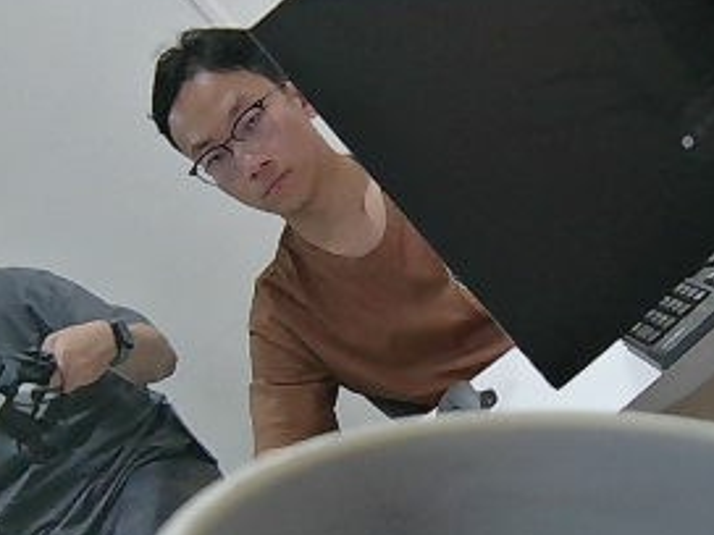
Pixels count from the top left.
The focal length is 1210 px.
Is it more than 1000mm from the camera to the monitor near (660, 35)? no
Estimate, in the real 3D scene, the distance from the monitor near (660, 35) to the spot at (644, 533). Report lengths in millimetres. 706mm
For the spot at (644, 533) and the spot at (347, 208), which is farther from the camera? the spot at (347, 208)
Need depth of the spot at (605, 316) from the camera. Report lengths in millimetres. 826mm
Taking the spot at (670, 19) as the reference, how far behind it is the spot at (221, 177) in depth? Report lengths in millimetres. 825mm
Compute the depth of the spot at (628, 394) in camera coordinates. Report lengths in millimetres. 1094mm
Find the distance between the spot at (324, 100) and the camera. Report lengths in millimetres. 775mm
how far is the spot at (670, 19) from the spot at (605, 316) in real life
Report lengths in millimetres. 204mm
